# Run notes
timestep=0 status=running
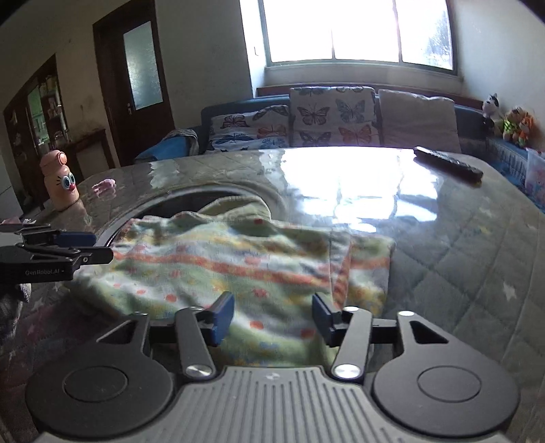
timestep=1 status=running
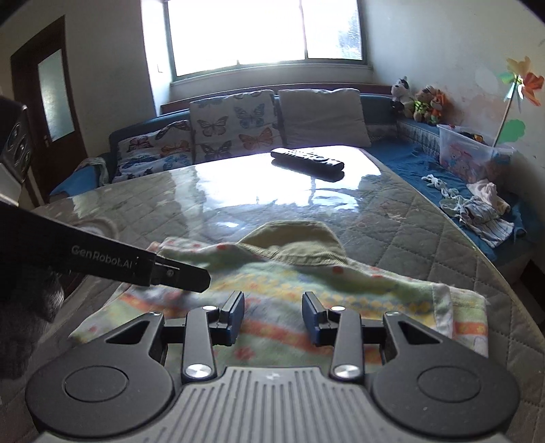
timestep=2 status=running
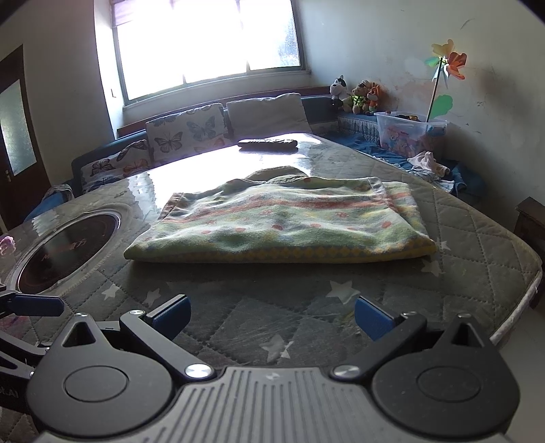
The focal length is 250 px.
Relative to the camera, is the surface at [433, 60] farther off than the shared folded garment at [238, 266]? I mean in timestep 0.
yes

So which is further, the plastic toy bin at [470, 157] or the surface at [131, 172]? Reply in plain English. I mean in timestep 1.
Probably the surface at [131, 172].

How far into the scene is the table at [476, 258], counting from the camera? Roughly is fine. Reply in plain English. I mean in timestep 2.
Approximately 0.19 m.

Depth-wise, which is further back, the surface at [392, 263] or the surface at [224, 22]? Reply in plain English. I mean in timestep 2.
The farther one is the surface at [224, 22].

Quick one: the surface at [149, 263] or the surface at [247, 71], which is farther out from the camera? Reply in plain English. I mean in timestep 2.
The surface at [247, 71] is farther.

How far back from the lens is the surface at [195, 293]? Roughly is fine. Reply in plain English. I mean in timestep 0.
Approximately 0.19 m.

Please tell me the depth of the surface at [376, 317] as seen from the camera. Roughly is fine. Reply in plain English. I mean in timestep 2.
Approximately 0.10 m.

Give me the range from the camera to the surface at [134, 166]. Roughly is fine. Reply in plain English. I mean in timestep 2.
I'd say 1.62 m.

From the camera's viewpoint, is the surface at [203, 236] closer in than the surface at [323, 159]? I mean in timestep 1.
yes

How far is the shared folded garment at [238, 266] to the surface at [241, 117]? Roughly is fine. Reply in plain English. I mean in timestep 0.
1.74 m

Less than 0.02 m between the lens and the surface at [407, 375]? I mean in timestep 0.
no

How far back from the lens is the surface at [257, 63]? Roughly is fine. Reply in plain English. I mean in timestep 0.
Maybe 1.88 m.

